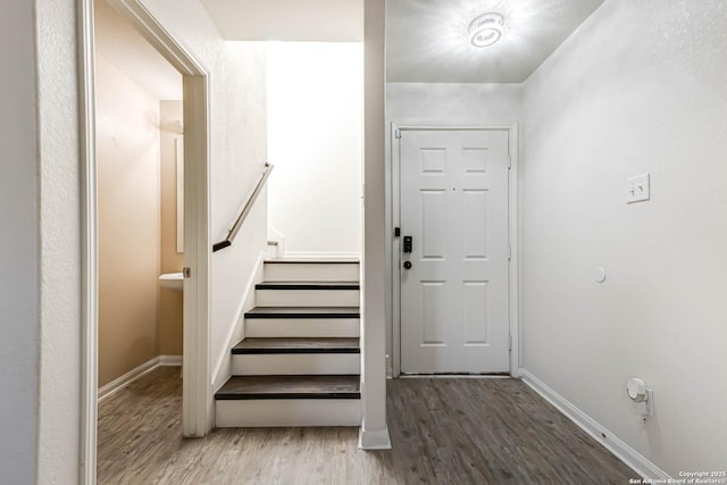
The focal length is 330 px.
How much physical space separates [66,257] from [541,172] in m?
2.61

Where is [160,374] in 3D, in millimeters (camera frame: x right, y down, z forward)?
(-1630, 1060, 2684)

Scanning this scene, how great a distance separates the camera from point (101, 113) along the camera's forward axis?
2.24 meters

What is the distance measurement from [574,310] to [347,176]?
235 centimetres

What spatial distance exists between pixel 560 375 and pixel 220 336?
7.03ft

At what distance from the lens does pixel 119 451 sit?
167cm

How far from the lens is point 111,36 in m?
2.02

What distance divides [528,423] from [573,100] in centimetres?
195

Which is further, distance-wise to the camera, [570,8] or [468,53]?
[468,53]

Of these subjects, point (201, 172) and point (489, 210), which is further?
point (489, 210)

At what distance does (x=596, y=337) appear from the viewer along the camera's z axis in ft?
6.04

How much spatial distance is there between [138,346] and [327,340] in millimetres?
1579

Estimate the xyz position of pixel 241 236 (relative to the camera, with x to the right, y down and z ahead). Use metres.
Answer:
(-0.86, -0.04, 2.35)

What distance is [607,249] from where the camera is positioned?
177 centimetres

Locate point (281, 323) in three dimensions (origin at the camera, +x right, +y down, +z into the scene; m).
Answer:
(-0.57, 0.56, 2.31)

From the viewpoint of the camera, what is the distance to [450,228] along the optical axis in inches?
105

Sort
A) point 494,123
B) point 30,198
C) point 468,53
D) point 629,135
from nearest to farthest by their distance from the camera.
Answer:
point 30,198 < point 629,135 < point 468,53 < point 494,123

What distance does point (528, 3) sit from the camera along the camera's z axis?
69.5 inches

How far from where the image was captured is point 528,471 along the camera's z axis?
1.54m

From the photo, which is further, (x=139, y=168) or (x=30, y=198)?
(x=139, y=168)

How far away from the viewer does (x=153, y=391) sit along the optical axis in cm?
236

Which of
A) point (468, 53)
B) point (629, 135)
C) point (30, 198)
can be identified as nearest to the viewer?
point (30, 198)

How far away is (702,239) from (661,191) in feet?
0.88
